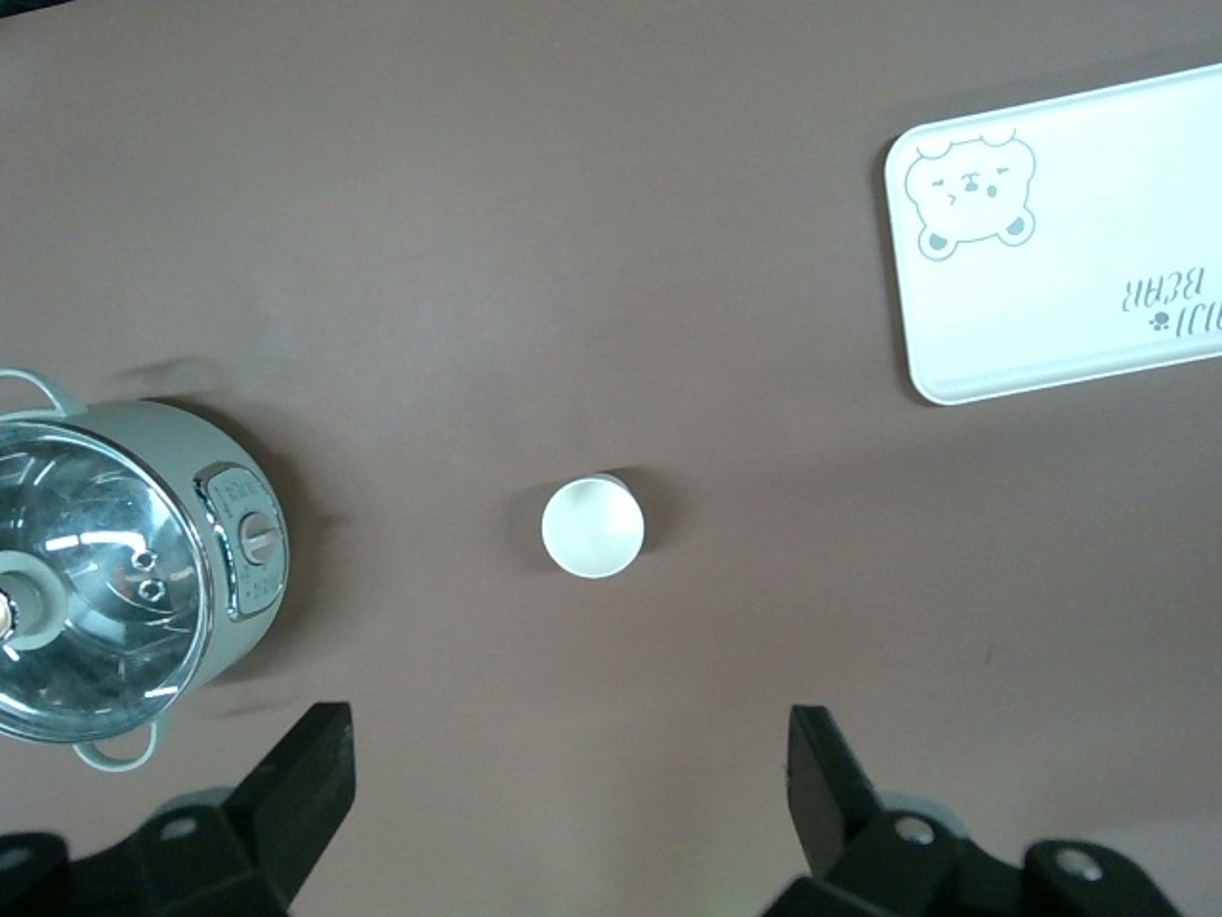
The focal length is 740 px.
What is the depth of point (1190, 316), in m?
0.597
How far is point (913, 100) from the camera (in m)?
0.579
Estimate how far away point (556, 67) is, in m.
0.585
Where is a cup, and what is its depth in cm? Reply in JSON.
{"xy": [592, 516], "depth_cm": 57.8}
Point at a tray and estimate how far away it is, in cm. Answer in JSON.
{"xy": [1058, 224], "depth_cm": 58.8}
